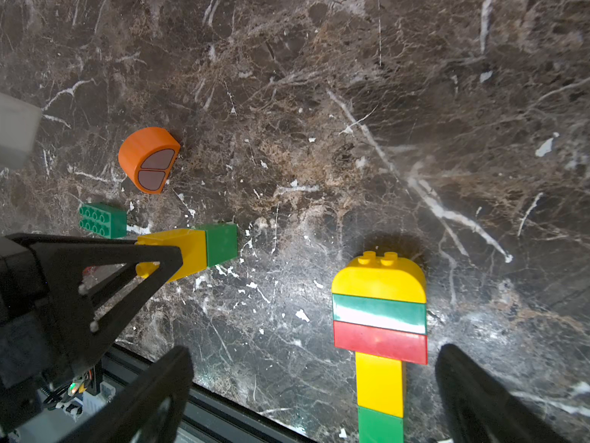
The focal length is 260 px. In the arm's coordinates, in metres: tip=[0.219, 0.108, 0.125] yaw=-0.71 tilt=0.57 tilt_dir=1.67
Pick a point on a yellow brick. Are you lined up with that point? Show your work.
Yellow brick: pixel (380, 372)
Going straight down, the gripper lands at: (369, 283)
Offset right in the image: about 0.008 m
Offset up in the image: about -0.059 m
Image right, in the arm's axes = (cos(yaw), sin(yaw)) = (cos(-0.71), sin(-0.71)) = (0.758, -0.652)
Image up, in the arm's axes = (-sin(yaw), cos(yaw)) = (0.652, 0.758)
Move = offset right * image right + offset up * image up = 0.008 * (0.758, -0.652) + (-0.059) * (0.652, 0.758) = (-0.032, -0.050) m
New position = tip + move = (0.219, 0.108) + (-0.032, -0.050) = (0.187, 0.058) m
Distance to move = sqrt((-0.032)^2 + (-0.050)^2) = 0.059 m
Lined up (within 0.02 m)? 0.059 >= 0.02, so no
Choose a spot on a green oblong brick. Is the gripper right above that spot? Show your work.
Green oblong brick: pixel (402, 316)
Going straight down, the gripper lands at: (369, 283)
Offset right in the image: about 0.022 m
Offset up in the image: about -0.018 m
Image right, in the arm's axes = (cos(yaw), sin(yaw)) = (cos(-0.71), sin(-0.71)) = (0.758, -0.652)
Image up, in the arm's axes = (-sin(yaw), cos(yaw)) = (0.652, 0.758)
Move = offset right * image right + offset up * image up = 0.022 * (0.758, -0.652) + (-0.018) * (0.652, 0.758) = (0.005, -0.028) m
New position = tip + move = (0.219, 0.108) + (0.005, -0.028) = (0.224, 0.080) m
Distance to move = sqrt(0.005^2 + (-0.028)^2) = 0.028 m
Lined up (within 0.02 m)? 0.028 >= 0.02, so no
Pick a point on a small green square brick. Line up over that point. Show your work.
Small green square brick: pixel (380, 426)
Going straight down, the gripper lands at: (369, 283)
Offset right in the image: about 0.010 m
Offset up in the image: about -0.097 m
Image right, in the arm's axes = (cos(yaw), sin(yaw)) = (cos(-0.71), sin(-0.71)) = (0.758, -0.652)
Image up, in the arm's axes = (-sin(yaw), cos(yaw)) = (0.652, 0.758)
Move = offset right * image right + offset up * image up = 0.010 * (0.758, -0.652) + (-0.097) * (0.652, 0.758) = (-0.056, -0.080) m
New position = tip + move = (0.219, 0.108) + (-0.056, -0.080) = (0.163, 0.028) m
Distance to move = sqrt((-0.056)^2 + (-0.080)^2) = 0.098 m
Already lined up (within 0.02 m)? 0.098 >= 0.02, so no
